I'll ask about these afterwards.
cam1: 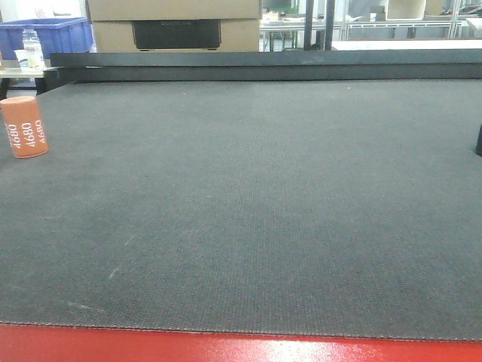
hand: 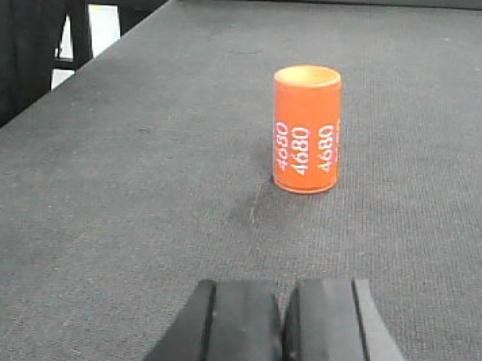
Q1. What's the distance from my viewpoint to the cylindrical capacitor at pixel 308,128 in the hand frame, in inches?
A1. 17

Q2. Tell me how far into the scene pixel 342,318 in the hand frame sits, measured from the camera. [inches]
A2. 4

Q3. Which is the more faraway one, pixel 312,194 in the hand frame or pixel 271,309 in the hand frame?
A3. pixel 312,194 in the hand frame

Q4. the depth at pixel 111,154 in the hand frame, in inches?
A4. 21

